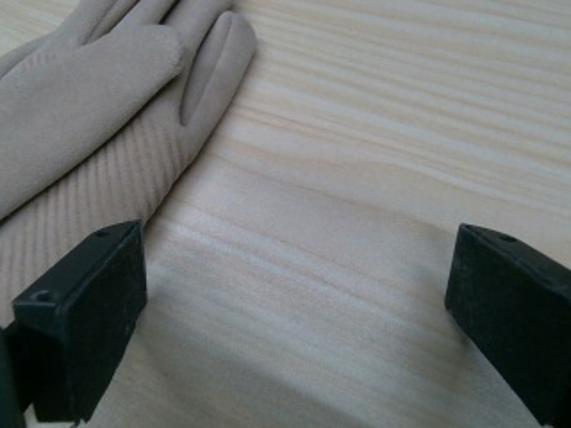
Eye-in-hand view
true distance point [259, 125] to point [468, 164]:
70 mm
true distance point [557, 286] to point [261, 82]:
113 mm
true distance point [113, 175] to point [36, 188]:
21 mm
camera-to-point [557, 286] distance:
66 mm
